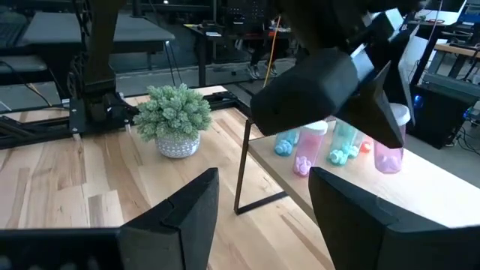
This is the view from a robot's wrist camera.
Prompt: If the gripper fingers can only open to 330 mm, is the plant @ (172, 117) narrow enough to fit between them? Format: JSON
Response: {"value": true}

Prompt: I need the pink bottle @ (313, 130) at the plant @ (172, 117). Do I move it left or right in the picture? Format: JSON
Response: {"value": "left"}

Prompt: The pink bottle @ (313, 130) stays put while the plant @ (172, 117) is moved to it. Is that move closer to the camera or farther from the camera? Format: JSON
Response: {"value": "closer"}

